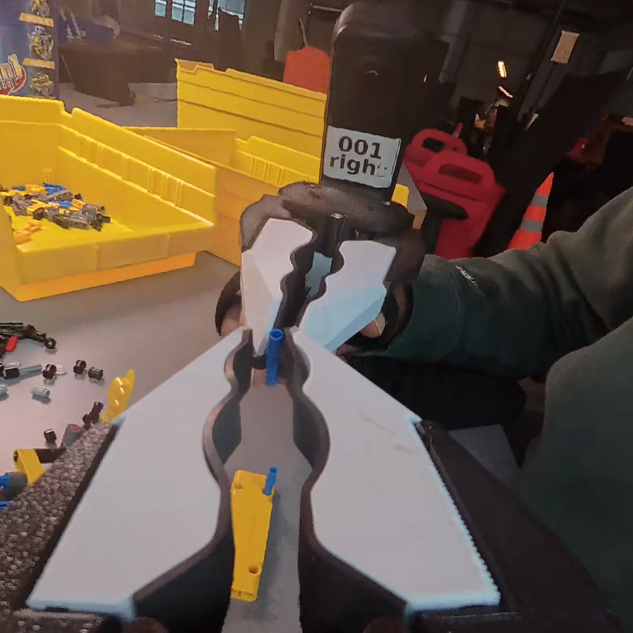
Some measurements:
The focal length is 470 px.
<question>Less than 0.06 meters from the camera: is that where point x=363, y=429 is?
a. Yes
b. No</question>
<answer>b. No</answer>
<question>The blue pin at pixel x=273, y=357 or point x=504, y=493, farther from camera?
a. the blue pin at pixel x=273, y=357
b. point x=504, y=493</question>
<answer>a. the blue pin at pixel x=273, y=357</answer>
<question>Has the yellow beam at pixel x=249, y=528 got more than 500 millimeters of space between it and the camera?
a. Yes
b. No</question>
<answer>b. No</answer>
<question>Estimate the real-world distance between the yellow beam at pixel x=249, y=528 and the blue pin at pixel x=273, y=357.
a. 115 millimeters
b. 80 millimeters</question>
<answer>a. 115 millimeters</answer>
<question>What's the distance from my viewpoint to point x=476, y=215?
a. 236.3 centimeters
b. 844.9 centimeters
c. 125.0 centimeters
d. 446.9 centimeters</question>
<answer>c. 125.0 centimeters</answer>
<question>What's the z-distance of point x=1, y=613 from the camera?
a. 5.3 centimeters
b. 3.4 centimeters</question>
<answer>a. 5.3 centimeters</answer>
